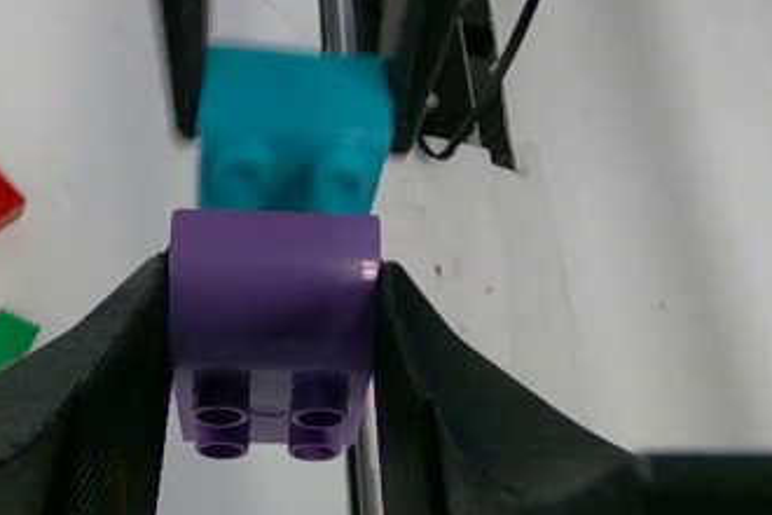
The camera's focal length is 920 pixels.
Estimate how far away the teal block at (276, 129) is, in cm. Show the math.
Real size: about 3.1 cm
Opposite edges: (199, 127), (391, 134)
Size in the image = sqrt((391 - 199)^2 + (134 - 127)^2) = 192 px
Depth = focal length * real size / size in the image = 920 * 3.1 / 192 = 14.9 cm
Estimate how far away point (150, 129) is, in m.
0.469
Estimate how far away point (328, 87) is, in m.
0.152
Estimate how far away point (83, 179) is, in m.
0.441
